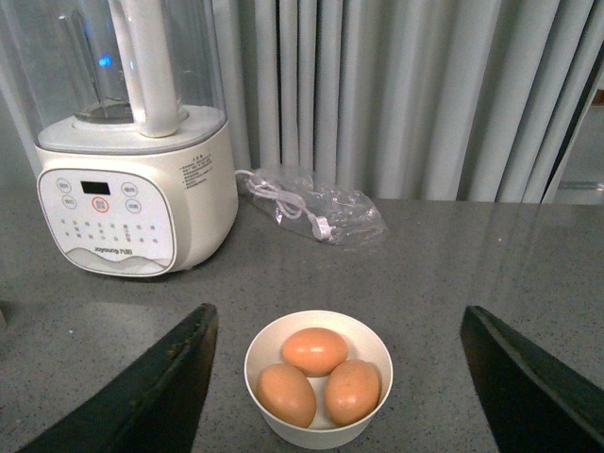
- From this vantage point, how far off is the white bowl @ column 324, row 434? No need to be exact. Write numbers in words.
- Two hundred fifty-seven millimetres
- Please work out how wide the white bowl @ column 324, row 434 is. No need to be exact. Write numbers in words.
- One hundred sixteen millimetres
